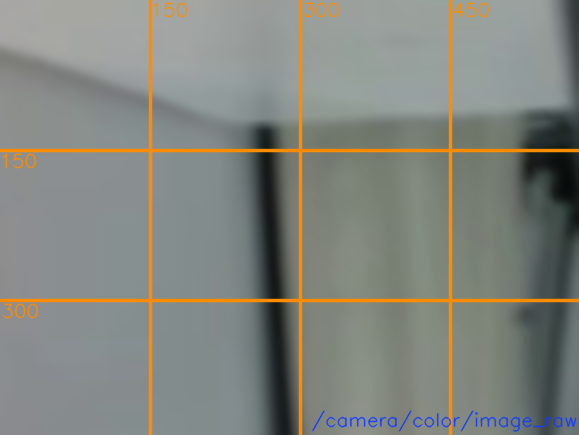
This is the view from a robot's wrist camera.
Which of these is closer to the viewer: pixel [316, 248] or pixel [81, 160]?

pixel [81, 160]

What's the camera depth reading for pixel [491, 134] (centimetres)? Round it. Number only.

92

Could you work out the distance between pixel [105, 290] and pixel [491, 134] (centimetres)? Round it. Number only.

39

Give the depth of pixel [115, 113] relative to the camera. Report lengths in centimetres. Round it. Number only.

66

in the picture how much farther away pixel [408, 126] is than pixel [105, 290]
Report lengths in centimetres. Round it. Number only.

25

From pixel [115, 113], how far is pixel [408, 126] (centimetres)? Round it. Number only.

30

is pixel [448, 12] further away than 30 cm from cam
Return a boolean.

true

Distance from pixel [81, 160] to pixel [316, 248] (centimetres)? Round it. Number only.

33

